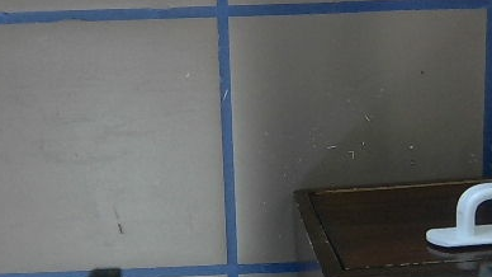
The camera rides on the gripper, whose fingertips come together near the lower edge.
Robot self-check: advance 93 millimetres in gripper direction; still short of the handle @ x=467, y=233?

Yes.

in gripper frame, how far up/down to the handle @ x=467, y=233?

Down by 70 millimetres.

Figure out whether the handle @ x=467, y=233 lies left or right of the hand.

Right.

